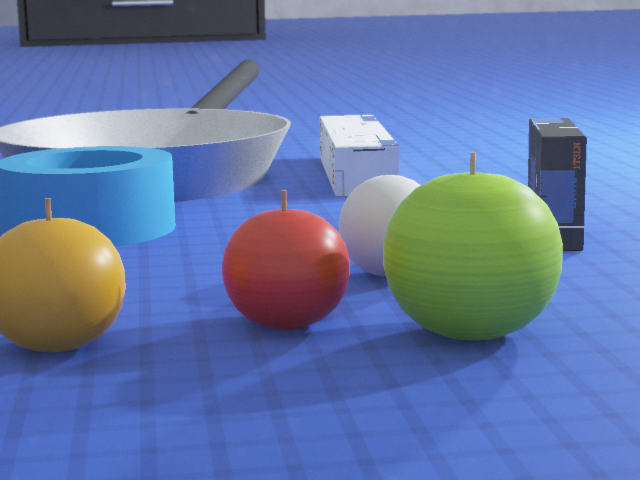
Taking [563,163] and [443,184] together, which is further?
[563,163]

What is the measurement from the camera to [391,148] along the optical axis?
2.967 ft

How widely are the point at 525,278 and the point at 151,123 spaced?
0.623 metres

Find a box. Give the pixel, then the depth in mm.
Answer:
(356, 151), 903 mm

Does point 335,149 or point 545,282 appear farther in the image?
point 335,149

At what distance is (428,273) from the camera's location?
53.2 cm

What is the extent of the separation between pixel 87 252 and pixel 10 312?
0.139 feet

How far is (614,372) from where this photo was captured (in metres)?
0.517

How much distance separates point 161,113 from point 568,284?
0.536 meters

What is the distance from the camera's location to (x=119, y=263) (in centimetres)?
55.7

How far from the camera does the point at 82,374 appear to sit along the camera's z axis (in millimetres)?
528

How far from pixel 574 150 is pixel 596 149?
405 millimetres

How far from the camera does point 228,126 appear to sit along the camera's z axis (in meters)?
1.072

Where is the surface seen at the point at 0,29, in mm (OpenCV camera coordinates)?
(-897, -591, 3412)

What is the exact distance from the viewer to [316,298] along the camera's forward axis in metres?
0.564

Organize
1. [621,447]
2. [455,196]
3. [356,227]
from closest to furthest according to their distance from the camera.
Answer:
1. [621,447]
2. [455,196]
3. [356,227]

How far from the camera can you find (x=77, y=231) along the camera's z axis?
0.546m

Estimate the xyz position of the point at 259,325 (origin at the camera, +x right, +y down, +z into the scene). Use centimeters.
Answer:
(-3.0, 4.2, 59.4)
